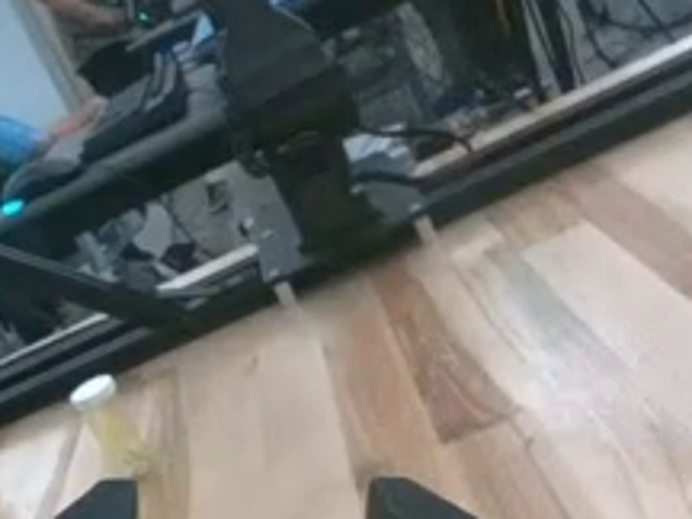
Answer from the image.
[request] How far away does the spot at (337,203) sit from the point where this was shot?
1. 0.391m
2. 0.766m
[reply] 2
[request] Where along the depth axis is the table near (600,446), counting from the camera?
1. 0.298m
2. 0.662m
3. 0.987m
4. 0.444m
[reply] 4
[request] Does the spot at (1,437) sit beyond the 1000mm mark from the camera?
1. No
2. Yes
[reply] 1
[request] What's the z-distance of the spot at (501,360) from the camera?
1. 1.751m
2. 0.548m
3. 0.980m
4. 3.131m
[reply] 2
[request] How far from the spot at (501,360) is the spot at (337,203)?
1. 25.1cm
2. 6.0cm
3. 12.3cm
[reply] 1
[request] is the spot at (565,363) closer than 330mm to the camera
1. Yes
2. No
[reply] 2
